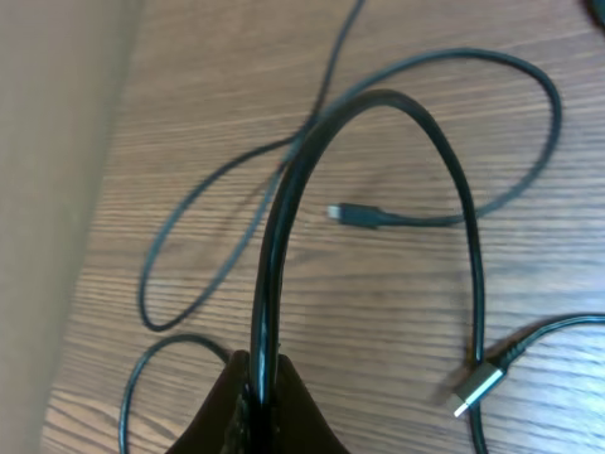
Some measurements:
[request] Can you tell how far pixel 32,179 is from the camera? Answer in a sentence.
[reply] The estimated depth of pixel 32,179 from the camera is 0.311 meters.
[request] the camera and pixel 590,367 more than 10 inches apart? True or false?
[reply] false
